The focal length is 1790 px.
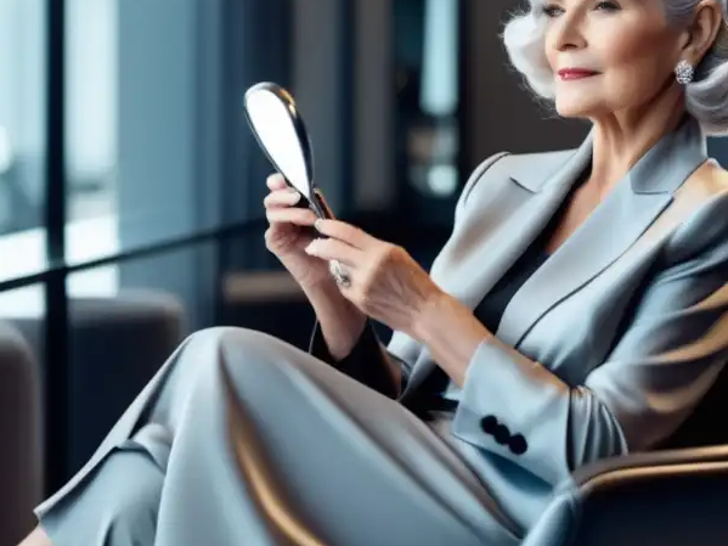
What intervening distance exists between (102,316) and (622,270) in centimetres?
192

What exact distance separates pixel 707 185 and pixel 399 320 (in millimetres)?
439

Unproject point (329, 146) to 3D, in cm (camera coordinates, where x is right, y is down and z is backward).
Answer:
(-11, -41, -573)

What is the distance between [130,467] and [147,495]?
0.04 meters

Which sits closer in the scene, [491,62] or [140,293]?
[140,293]

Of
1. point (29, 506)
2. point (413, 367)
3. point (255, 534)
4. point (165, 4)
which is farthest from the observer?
point (165, 4)

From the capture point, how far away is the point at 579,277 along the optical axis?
219 cm

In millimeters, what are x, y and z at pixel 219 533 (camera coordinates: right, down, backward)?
(-159, 286, -1974)

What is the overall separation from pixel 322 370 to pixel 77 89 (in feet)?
5.69

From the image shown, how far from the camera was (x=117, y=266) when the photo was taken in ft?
12.6

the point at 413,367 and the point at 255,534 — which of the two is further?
the point at 413,367

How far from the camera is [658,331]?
2.07m

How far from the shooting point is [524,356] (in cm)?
209

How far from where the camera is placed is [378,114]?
6.22 m

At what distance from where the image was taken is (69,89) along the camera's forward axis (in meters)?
3.64

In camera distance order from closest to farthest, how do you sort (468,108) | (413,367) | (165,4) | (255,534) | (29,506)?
(255,534), (413,367), (29,506), (165,4), (468,108)

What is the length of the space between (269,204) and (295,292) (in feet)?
9.63

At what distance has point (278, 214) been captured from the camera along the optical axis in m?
2.18

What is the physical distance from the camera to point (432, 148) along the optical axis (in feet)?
22.4

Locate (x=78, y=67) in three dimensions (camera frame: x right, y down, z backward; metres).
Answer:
(-0.58, -0.42, -3.67)

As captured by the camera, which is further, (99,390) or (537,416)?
(99,390)

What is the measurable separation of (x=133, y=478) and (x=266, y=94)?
48cm

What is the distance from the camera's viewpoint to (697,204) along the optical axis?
2153 mm
